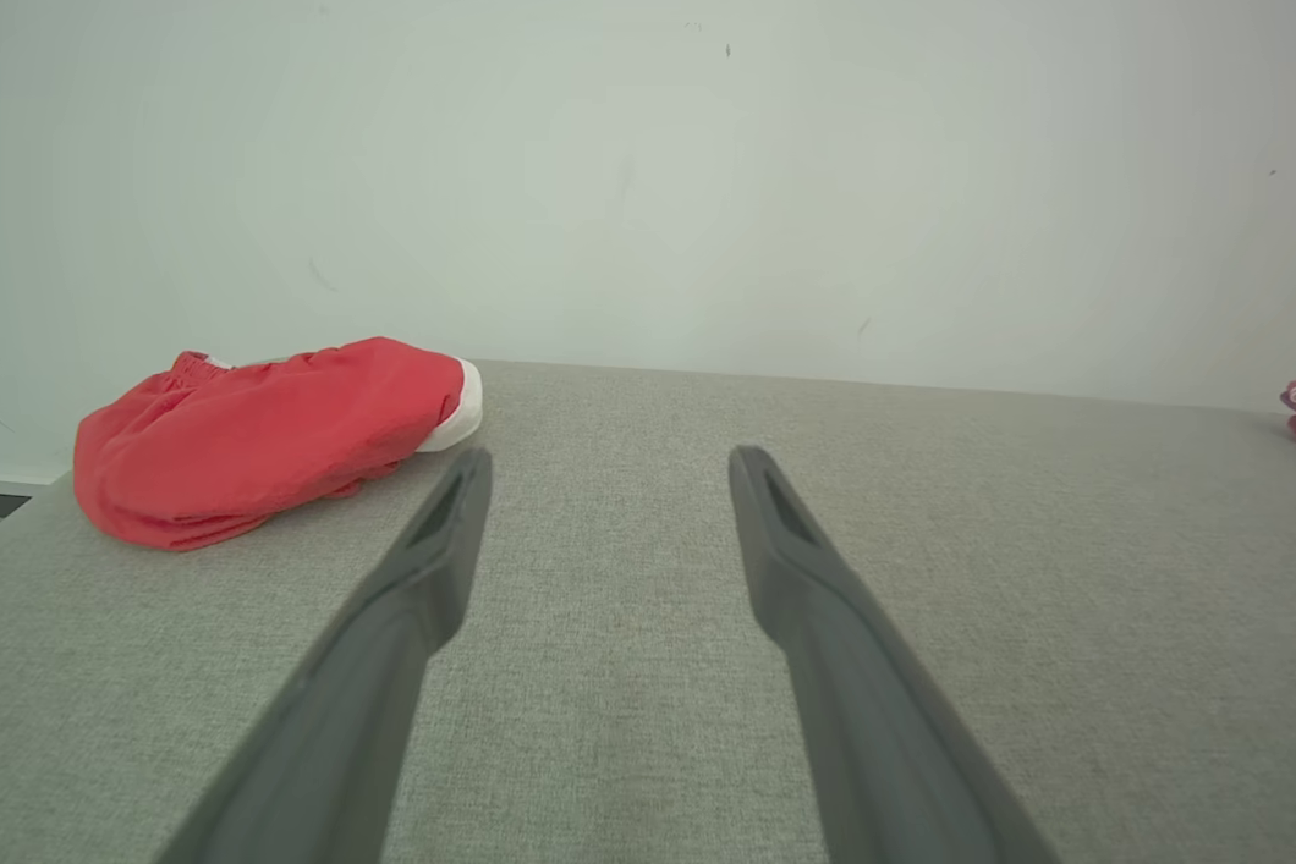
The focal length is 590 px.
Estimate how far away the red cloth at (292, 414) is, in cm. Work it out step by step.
True span ≈ 19.6 cm
Edges: (76, 492), (452, 357)
Apparent span = √((452 − 76)² + (492 − 357)²) = 400 px
Distance = focal length × true span / apparent span = 590 × 19.6 / 400 = 28.9 cm
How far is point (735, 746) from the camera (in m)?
0.205
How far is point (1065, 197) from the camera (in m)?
0.576
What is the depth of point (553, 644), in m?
0.236
